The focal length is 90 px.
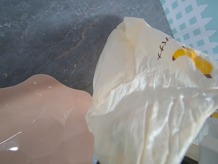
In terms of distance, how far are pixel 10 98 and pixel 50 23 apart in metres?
0.19

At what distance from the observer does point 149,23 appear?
17.13 inches

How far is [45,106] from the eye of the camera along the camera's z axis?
0.23 meters

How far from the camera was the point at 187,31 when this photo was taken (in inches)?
19.28

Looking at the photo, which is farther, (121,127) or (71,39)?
(71,39)

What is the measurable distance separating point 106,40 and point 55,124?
0.915 feet

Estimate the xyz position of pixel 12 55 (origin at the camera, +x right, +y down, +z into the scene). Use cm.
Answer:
(-21.9, -5.6, 22.3)

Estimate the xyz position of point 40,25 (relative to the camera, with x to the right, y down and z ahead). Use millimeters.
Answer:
(-178, -139, 249)

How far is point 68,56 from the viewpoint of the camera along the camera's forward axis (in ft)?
0.89

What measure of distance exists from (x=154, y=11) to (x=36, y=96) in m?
0.60

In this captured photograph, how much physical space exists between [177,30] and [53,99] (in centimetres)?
71.1

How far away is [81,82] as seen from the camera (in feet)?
0.91

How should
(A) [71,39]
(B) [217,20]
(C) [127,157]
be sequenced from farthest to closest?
(B) [217,20] → (A) [71,39] → (C) [127,157]

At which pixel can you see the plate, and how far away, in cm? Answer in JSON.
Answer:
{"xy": [32, 120], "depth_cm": 22.1}

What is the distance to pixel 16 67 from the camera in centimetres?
22.4

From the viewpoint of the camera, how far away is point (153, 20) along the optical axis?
44.9 centimetres

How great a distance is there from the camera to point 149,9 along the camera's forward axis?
1.459 ft

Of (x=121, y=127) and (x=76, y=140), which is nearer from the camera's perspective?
(x=121, y=127)
